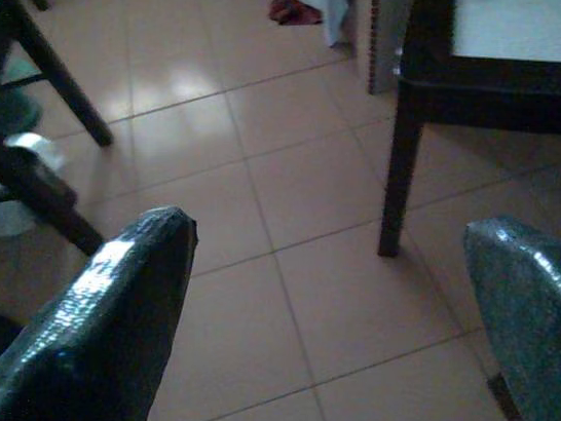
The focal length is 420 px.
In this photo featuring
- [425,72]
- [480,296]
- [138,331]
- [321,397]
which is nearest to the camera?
[138,331]

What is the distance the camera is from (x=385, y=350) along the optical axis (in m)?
0.736

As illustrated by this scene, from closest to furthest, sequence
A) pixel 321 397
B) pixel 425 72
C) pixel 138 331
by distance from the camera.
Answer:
pixel 138 331 → pixel 425 72 → pixel 321 397

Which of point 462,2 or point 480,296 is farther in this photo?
point 462,2

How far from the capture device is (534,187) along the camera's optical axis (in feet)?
2.805

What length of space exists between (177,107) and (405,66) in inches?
31.84

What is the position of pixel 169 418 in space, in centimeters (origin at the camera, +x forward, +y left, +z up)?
(72.9, 19.1, -35.8)

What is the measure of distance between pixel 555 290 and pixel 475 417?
717 millimetres

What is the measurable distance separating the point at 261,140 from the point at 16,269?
0.618 meters

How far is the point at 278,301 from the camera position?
0.816m

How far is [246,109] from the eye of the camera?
1.123 m

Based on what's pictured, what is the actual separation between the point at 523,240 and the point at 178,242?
0.224 feet

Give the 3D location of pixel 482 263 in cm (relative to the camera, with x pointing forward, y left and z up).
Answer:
(9.0, -4.5, -1.2)

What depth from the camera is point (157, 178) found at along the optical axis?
1031mm

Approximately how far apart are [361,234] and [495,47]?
45.5 cm

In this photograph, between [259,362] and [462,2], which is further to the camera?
[259,362]

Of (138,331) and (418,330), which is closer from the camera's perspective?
(138,331)

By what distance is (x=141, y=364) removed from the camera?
73 mm

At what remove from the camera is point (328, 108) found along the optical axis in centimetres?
107.5

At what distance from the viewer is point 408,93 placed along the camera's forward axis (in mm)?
490

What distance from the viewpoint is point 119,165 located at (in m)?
1.074

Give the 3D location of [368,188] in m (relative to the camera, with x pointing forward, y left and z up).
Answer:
(0.917, -0.194, 0.050)

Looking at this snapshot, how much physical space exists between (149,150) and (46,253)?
0.338 m
